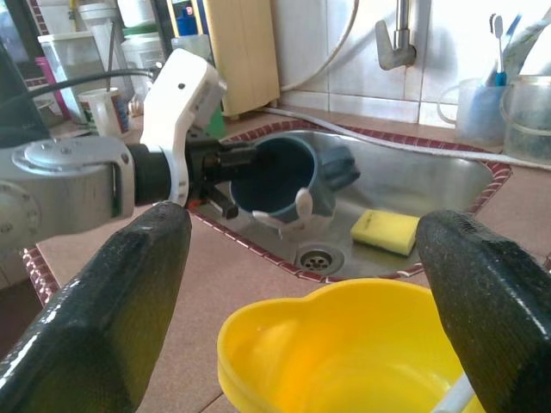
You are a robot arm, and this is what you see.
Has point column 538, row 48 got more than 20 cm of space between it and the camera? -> yes
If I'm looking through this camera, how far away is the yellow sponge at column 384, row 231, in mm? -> 550 mm
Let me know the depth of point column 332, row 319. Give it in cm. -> 16.7 cm
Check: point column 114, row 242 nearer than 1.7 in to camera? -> no
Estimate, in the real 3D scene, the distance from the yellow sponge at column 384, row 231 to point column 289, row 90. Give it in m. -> 0.389 m
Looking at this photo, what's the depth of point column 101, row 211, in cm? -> 22.8 cm
